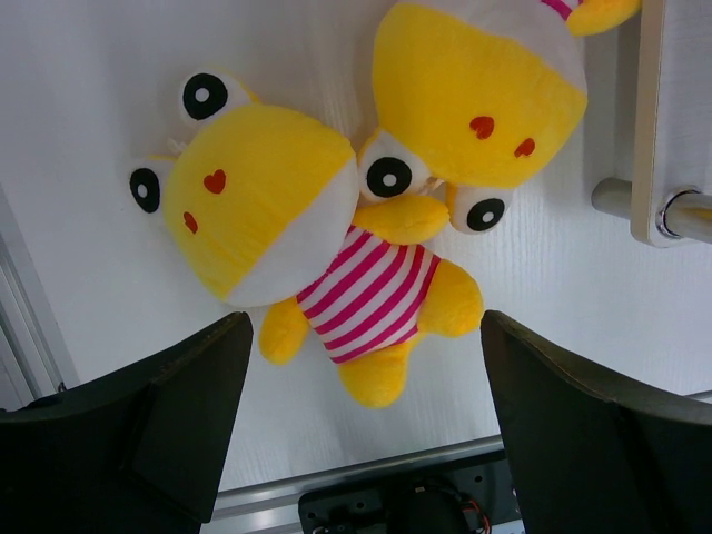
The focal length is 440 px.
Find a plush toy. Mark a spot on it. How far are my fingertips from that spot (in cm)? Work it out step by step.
Where the fingertips would meet: pixel (364, 323), depth ≈ 14.9 cm
Plush toy: pixel (256, 199), depth ≈ 19.7 cm
Forward = object depth - fingertip depth = 19.7 - 14.9 = 4.8 cm
Right of the fingertips ≈ -4.9 cm
Down from the fingertips ≈ -5.0 cm
Distance = sqrt(forward^2 + right^2 + down^2) = sqrt(4.8^2 + (-4.9)^2 + (-5.0)^2) = 8.5 cm
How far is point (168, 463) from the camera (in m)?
0.089
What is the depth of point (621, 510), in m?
0.069
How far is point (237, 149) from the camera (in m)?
0.199
